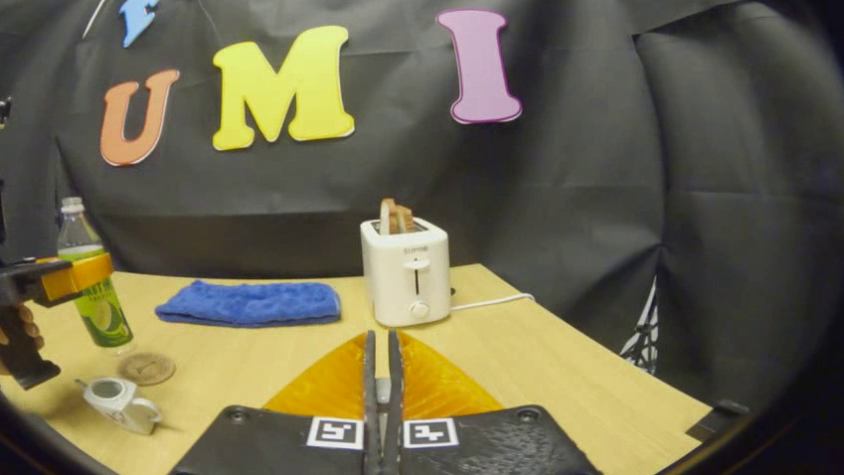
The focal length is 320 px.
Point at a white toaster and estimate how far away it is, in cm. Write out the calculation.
Location: (407, 255)
Edges: (365, 275), (448, 268)
Apparent size = sqrt((448 - 365)^2 + (275 - 268)^2) = 83 px
True size: about 12.3 cm
Depth = focal length * true size / apparent size = 320 * 12.3 / 83 = 47.4 cm
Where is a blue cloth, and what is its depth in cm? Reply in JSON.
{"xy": [300, 302], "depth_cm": 51.3}
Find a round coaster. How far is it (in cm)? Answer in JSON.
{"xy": [146, 367], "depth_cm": 28.0}
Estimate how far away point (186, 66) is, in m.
0.691
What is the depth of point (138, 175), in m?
0.673
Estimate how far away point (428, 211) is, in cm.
67.1
